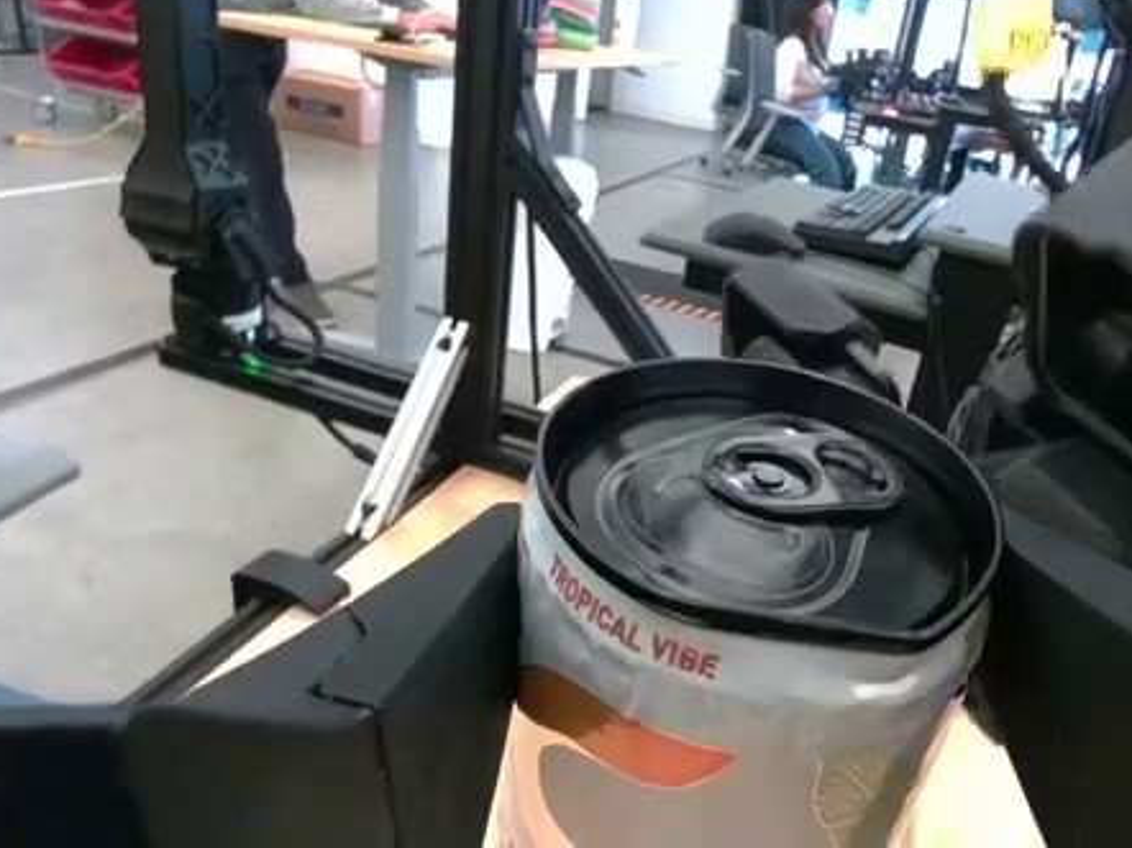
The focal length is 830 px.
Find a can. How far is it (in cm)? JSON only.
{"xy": [764, 523], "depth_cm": 8.8}
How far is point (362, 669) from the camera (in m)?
0.06
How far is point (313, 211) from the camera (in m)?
3.57
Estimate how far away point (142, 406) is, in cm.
214.6
